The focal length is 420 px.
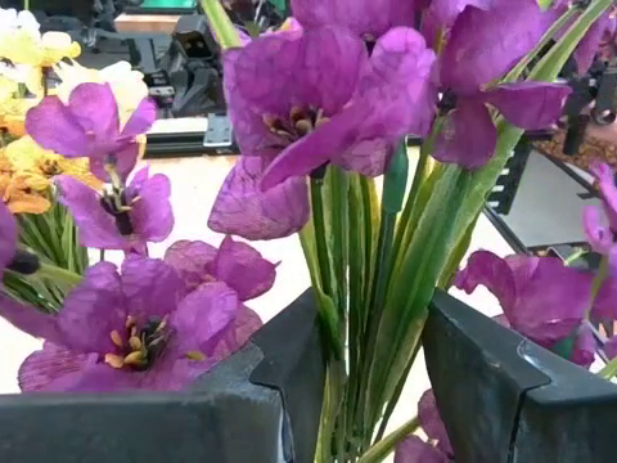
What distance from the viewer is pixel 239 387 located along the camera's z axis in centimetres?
5.9

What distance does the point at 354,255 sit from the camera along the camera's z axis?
101 millimetres

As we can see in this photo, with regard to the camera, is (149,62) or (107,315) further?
(149,62)

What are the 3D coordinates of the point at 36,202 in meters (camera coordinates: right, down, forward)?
(-0.117, -0.012, 0.186)

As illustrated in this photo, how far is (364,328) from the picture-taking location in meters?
0.10

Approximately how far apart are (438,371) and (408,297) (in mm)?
18

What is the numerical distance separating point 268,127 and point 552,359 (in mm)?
69

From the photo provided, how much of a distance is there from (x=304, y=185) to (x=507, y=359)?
0.178ft

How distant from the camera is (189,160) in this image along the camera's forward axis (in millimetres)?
778

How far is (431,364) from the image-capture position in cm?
9.4

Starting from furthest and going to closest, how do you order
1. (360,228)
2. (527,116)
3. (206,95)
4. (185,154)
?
(185,154), (206,95), (360,228), (527,116)

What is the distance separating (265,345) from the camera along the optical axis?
0.240ft

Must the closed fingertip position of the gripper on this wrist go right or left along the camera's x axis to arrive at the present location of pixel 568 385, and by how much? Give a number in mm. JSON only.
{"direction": "right", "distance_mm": 20}

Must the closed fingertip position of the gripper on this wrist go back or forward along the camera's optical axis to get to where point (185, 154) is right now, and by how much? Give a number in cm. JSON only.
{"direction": "forward", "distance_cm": 68.7}

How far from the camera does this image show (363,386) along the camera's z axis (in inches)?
4.26

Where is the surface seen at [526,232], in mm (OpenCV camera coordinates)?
(1134, 3, 2089)

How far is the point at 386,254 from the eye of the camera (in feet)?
0.33

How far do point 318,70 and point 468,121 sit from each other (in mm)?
32

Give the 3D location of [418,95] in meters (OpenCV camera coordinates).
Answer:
(0.021, -0.026, 0.079)

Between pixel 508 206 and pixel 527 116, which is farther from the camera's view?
pixel 508 206

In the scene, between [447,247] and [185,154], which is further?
[185,154]

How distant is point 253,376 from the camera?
0.06 metres

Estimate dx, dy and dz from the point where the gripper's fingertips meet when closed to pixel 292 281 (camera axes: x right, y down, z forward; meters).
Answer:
(-0.037, 0.042, 0.415)

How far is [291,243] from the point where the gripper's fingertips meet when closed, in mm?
476

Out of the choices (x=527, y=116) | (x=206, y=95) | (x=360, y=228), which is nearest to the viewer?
(x=527, y=116)

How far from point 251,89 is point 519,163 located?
965 millimetres

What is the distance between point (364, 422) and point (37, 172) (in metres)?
0.17
